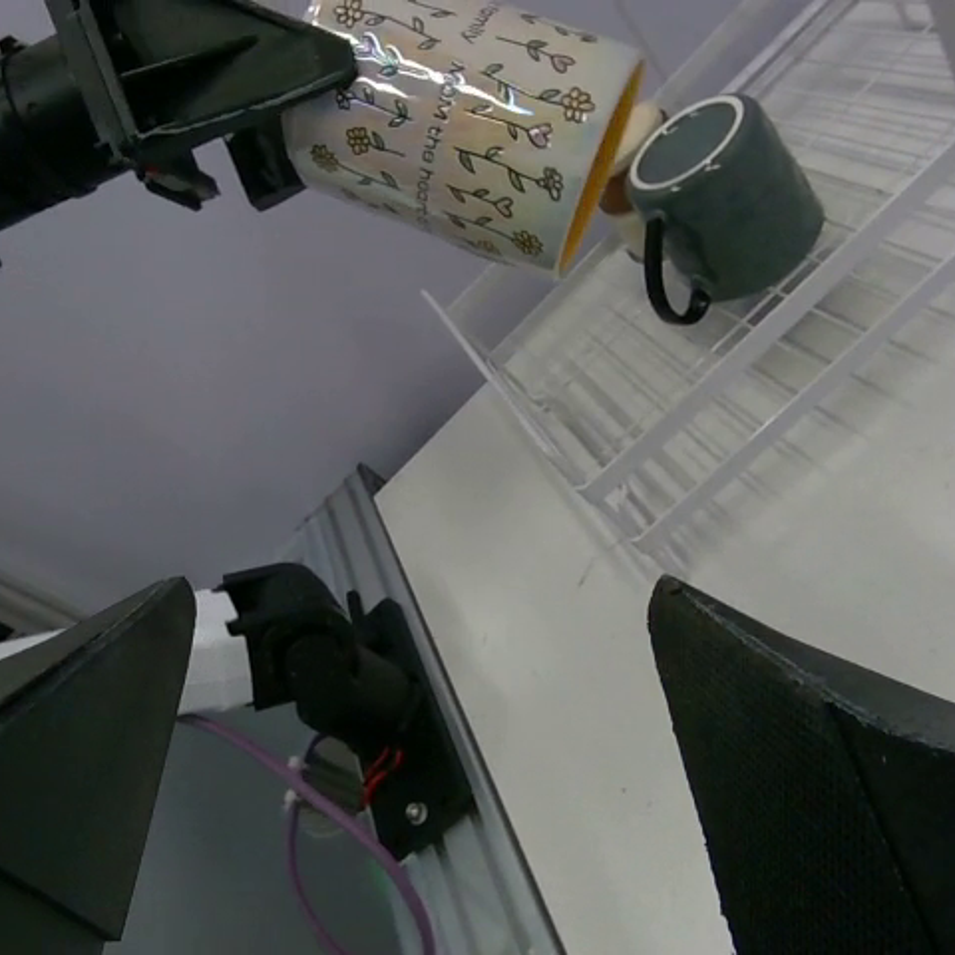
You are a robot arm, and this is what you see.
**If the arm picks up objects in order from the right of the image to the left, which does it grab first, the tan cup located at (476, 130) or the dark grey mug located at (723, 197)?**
the dark grey mug

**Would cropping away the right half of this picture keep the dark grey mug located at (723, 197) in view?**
no

